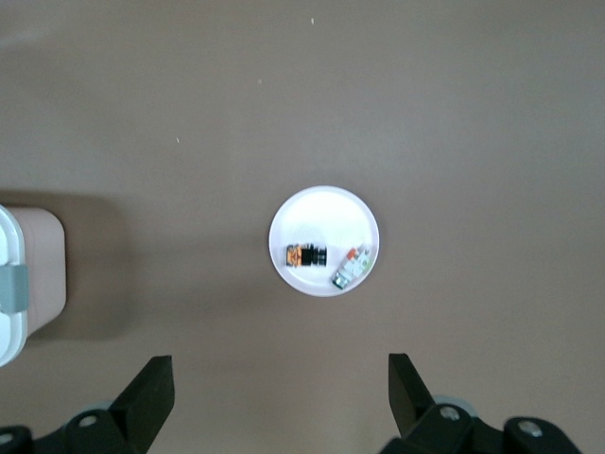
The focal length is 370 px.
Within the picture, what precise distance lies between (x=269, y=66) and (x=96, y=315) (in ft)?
1.722

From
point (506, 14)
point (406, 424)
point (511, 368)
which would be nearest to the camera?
point (406, 424)

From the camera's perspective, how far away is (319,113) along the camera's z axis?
23.91 inches

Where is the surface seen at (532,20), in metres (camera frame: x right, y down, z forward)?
(0.372, -0.340, 0.591)

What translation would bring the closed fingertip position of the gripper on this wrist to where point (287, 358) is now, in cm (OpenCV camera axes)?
(-1.9, 17.3, 48.9)

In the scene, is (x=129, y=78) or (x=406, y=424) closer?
(x=406, y=424)

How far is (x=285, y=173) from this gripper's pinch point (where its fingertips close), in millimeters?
480

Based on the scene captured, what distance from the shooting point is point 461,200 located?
623mm

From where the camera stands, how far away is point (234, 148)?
2.013ft

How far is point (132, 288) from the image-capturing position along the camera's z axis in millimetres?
639

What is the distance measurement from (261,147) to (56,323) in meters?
0.480

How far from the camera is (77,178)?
61.8cm

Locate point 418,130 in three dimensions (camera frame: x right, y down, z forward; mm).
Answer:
(190, -165, 610)

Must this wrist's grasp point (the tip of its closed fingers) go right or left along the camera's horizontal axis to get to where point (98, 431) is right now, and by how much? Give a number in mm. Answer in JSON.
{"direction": "left", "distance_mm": 45}

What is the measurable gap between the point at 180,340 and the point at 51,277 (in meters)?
0.230

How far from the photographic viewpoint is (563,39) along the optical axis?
1.950 ft

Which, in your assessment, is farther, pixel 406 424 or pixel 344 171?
pixel 344 171

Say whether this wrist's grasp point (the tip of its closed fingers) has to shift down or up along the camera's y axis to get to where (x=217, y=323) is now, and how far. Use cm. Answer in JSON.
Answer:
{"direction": "down", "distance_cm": 10.7}

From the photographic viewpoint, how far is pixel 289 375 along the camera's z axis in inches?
25.82

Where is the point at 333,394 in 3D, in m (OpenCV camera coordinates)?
(0.052, 0.301, 0.660)

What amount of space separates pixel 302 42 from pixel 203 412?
670 millimetres

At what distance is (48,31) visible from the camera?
593 millimetres

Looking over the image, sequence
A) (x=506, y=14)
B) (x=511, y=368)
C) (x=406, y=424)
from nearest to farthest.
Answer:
(x=406, y=424)
(x=506, y=14)
(x=511, y=368)

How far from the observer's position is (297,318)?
0.645m

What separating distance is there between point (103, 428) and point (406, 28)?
2.169 feet

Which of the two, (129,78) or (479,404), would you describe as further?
(479,404)

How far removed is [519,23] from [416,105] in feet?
0.693
